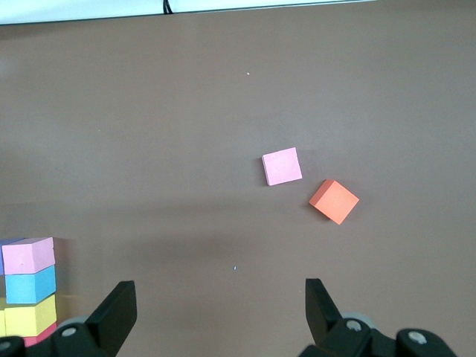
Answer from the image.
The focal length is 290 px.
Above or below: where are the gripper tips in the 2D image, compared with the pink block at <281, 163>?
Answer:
below
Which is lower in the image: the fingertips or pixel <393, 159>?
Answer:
the fingertips
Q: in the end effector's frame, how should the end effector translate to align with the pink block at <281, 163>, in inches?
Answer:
right by 3.7 inches, up by 1.8 inches
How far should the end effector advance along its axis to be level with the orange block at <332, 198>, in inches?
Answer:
14.7 inches
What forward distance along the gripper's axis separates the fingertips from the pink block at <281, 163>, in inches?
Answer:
15.2 inches
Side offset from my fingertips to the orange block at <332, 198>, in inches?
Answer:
right by 7.4 inches
